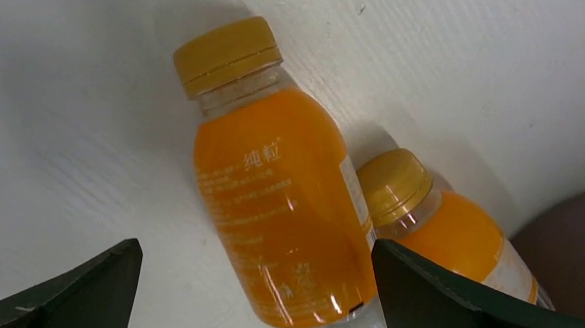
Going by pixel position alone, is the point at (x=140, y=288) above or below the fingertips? below
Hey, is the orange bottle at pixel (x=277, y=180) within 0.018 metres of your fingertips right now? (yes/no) no
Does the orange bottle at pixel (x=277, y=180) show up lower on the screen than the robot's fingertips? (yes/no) no
